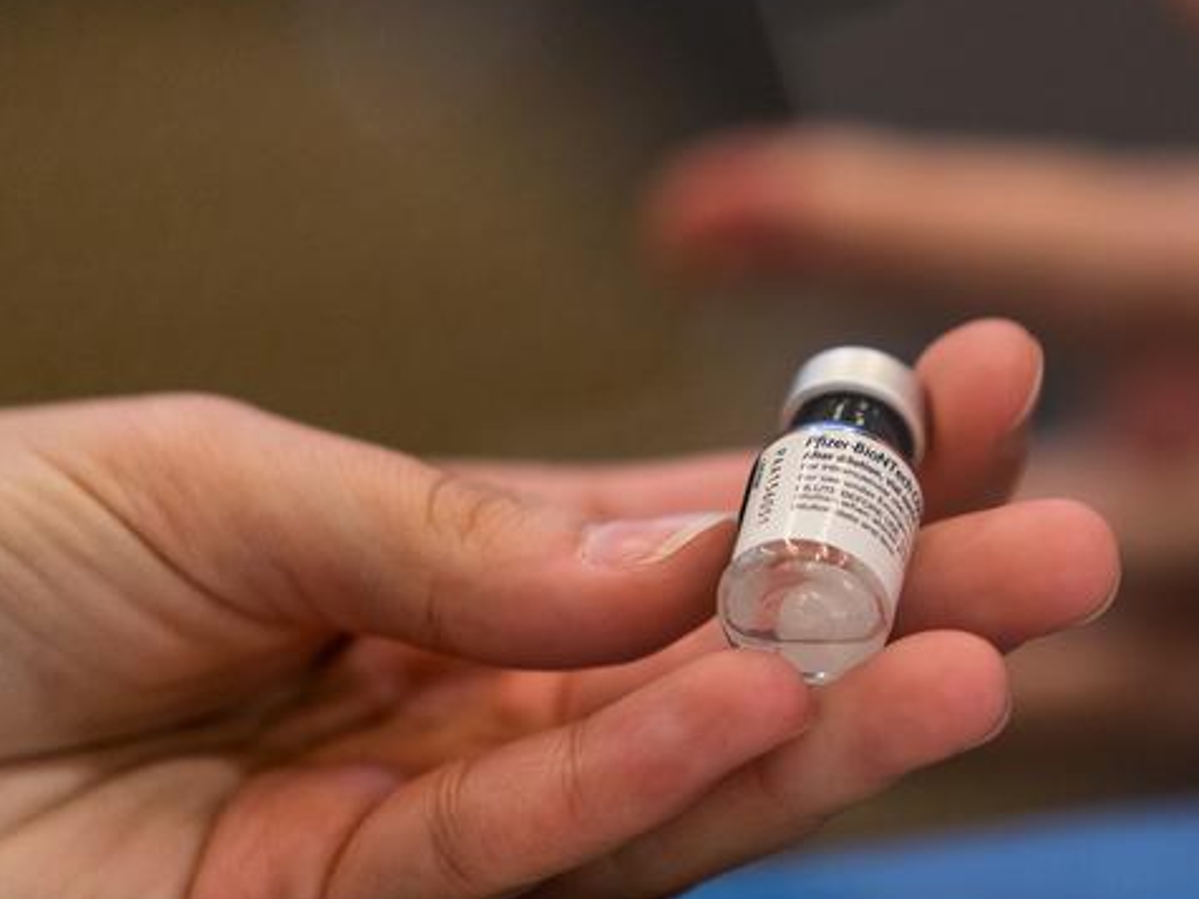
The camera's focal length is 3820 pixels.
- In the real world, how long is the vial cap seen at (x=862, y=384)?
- 0.5in
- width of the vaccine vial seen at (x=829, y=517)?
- 0.6in
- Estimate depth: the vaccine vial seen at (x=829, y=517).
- 13.9in
